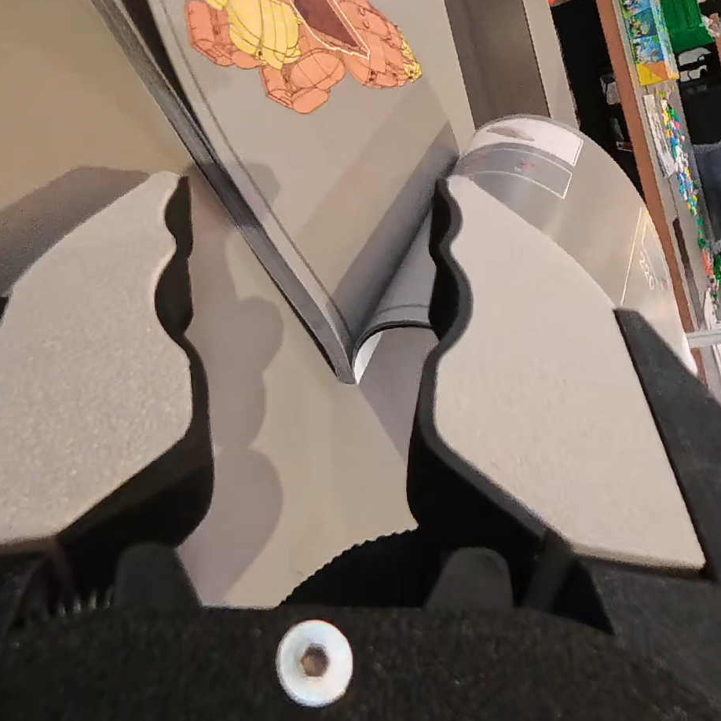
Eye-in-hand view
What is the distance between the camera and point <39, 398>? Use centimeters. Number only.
7.6
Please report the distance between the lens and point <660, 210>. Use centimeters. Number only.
140.7
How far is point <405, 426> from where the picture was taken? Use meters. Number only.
0.227
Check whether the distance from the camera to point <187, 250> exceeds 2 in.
yes
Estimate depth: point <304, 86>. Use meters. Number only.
0.180
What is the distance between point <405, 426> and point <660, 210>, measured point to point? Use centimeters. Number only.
139.3
